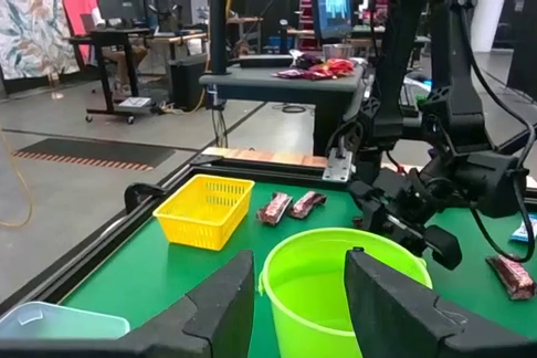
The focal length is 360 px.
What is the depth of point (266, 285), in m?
0.31
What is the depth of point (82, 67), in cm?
567.5
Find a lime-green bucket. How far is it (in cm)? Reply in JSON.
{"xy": [301, 283], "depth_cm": 38.8}
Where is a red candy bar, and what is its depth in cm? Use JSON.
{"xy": [271, 211], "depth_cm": 59.9}
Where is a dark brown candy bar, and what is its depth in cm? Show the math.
Position in the image: (519, 283)
Edge pixels: (501, 256), (527, 298)
Span in the image = sqrt((527 - 501)^2 + (298 - 256)^2) = 49 px
Real span ≈ 6.3 cm
Depth = focal length * real span / span in the image = 360 * 6.3 / 49 = 46.3 cm
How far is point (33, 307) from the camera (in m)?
0.35
